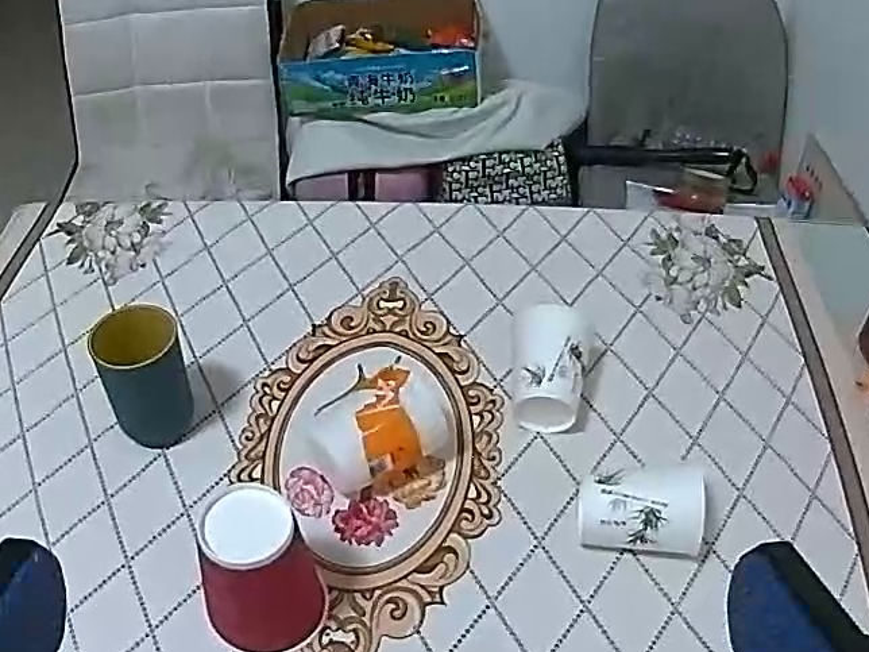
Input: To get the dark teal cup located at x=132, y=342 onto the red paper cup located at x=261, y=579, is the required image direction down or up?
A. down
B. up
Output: A
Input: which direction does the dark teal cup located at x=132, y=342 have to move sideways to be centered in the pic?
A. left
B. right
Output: B
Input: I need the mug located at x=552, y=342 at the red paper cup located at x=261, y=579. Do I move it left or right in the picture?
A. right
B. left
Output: B
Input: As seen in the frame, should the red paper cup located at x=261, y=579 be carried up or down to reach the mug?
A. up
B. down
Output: A
